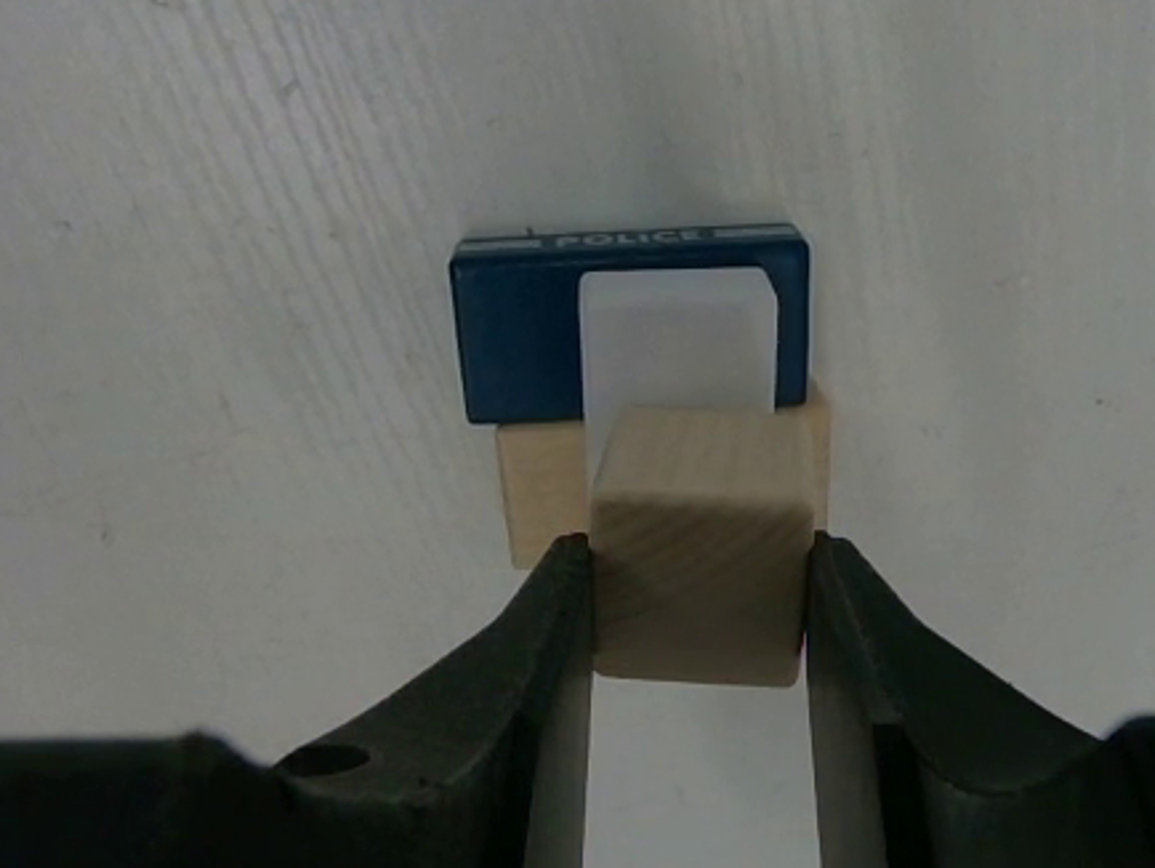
* **grip width for the tan cube at (x=703, y=491):** 2.8 centimeters
* **the tan cube at (x=703, y=491)/the blue block farther from lens:** the blue block
